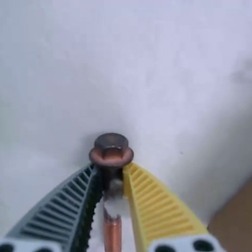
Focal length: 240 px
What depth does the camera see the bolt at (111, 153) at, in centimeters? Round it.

approx. 11 cm

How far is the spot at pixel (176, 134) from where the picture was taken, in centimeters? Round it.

approx. 12 cm

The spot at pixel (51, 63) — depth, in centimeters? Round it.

approx. 10 cm

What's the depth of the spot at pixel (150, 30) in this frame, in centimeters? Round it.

approx. 10 cm

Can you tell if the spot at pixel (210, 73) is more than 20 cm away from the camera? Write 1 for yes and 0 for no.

0

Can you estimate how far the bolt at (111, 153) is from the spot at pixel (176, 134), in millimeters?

approx. 33 mm

